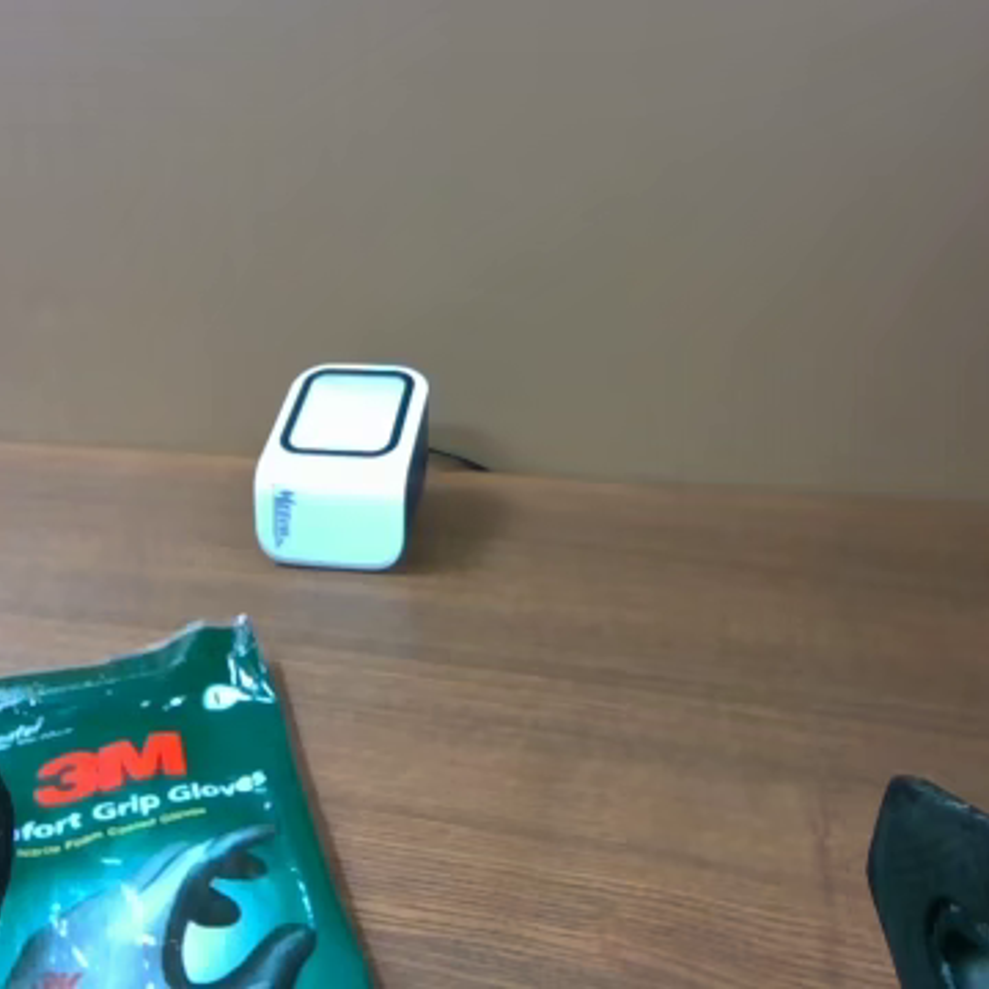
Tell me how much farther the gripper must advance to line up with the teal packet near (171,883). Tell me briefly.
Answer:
Approximately 14.1 centimeters.
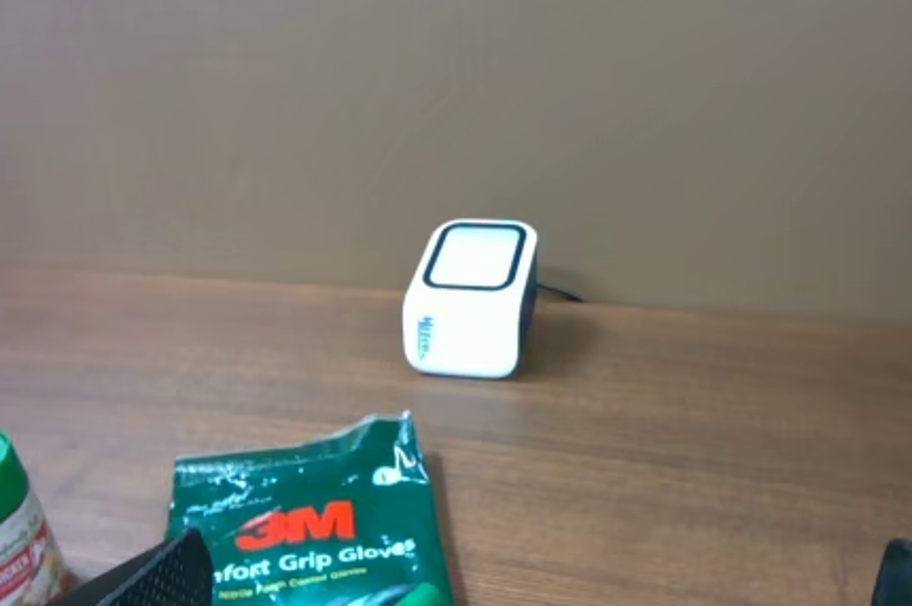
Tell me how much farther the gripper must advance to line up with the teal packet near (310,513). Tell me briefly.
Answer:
Approximately 21.2 centimeters.
